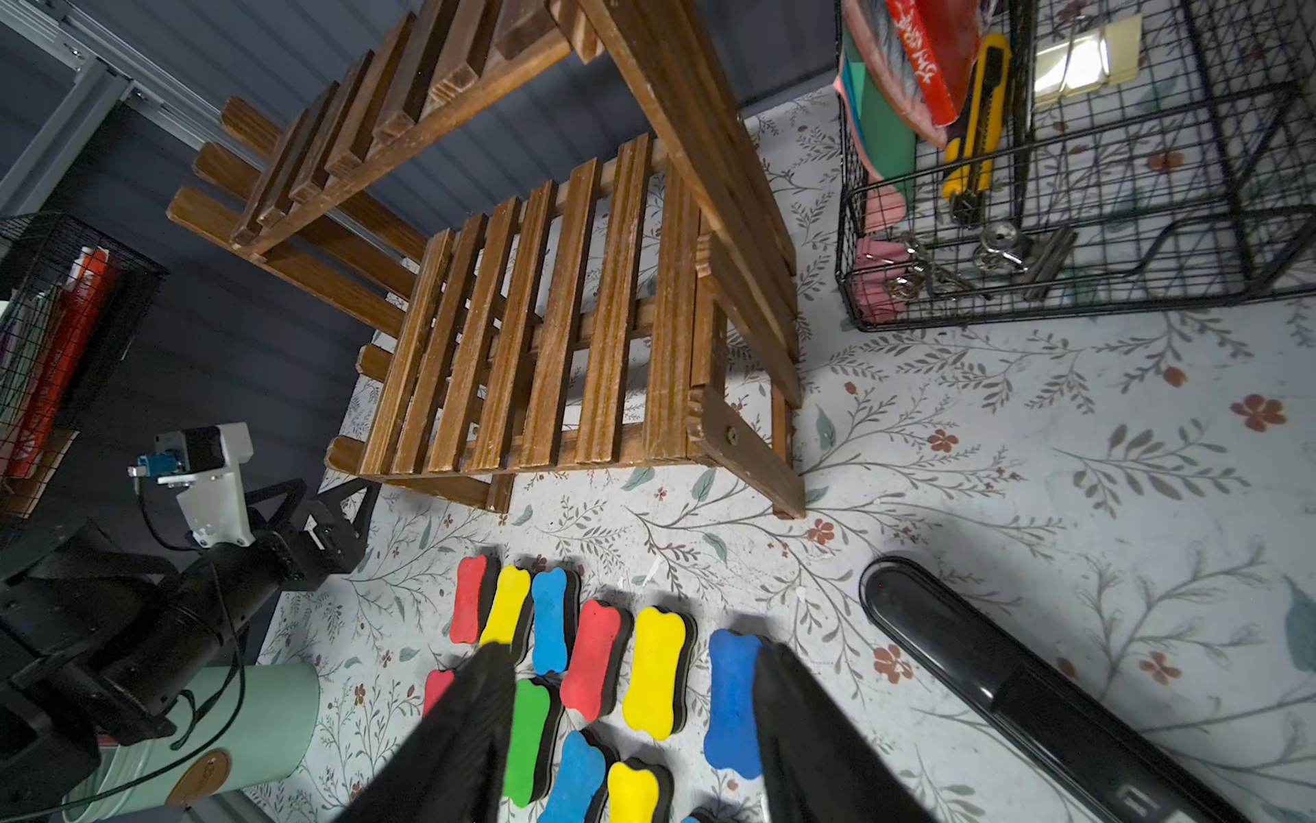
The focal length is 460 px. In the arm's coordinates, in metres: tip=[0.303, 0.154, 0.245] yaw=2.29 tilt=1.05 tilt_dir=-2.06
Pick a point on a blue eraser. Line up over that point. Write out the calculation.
Blue eraser: at (733, 649)
Going straight down, the gripper lands at: (845, 668)
Offset right in the image ~ -0.060 m
Offset up in the image ~ 0.009 m
Image right, in the arm's axes = (cos(yaw), sin(yaw)) = (cos(2.29), sin(2.29)) = (-0.659, 0.752)
Image up, in the arm's axes = (-sin(yaw), cos(yaw)) = (-0.752, -0.659)
Move = offset right * image right + offset up * image up = -0.060 * (-0.659, 0.752) + 0.009 * (-0.752, -0.659) = (0.033, -0.051) m
Goal = tip + move = (0.303, 0.154) + (0.033, -0.051) = (0.336, 0.103) m
Length of the move = sqrt(0.033**2 + (-0.051)**2) = 0.061 m
Lined up to begin with (within 0.02 m)? 0.061 >= 0.02, so no
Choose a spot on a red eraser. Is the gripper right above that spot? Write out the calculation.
Red eraser: at (600, 632)
Going straight down, the gripper lands at: (845, 668)
Offset right in the image ~ -0.162 m
Offset up in the image ~ 0.020 m
Image right, in the arm's axes = (cos(yaw), sin(yaw)) = (cos(2.29), sin(2.29)) = (-0.659, 0.752)
Image up, in the arm's axes = (-sin(yaw), cos(yaw)) = (-0.752, -0.659)
Move = offset right * image right + offset up * image up = -0.162 * (-0.659, 0.752) + 0.020 * (-0.752, -0.659) = (0.092, -0.135) m
Goal = tip + move = (0.303, 0.154) + (0.092, -0.135) = (0.395, 0.019) m
Length of the move = sqrt(0.092**2 + (-0.135)**2) = 0.163 m
Lined up (within 0.02 m)? 0.163 >= 0.02, so no
